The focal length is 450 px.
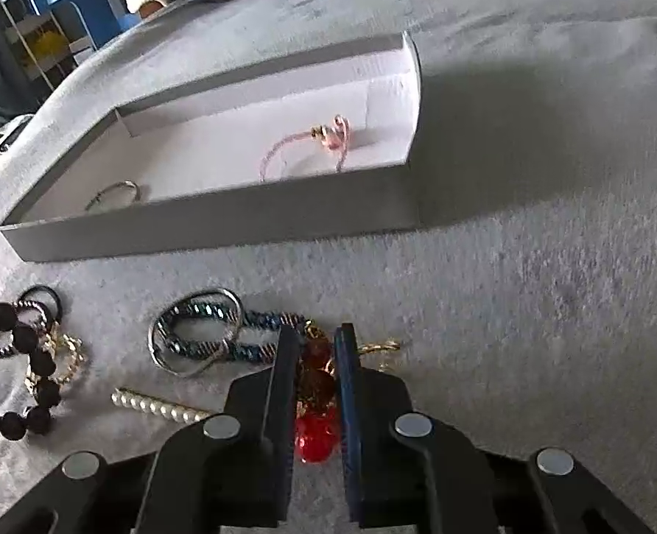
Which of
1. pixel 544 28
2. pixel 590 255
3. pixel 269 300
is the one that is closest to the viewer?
pixel 590 255

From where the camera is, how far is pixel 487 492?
0.063 metres

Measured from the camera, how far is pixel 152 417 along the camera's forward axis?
16.8 centimetres

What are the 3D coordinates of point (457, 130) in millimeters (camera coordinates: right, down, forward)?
(80, -84, 265)

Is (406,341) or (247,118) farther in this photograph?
(247,118)

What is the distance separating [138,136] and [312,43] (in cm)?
22.5

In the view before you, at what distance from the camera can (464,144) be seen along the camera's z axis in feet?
0.823

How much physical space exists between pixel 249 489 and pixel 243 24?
0.740 m

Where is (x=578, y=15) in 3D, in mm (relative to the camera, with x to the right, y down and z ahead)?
(272, -261, 375)

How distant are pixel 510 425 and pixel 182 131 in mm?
352

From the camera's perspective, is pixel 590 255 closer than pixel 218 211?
Yes

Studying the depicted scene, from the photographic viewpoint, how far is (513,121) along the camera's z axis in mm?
255

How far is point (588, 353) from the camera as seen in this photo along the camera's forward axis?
5.42 inches

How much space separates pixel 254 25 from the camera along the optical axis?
24.71 inches

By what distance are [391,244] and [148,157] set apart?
0.252m

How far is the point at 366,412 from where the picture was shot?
0.287 feet

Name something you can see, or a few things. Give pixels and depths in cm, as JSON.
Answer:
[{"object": "red charm", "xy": [316, 396], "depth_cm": 11.6}]

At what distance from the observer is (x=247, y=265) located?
223mm
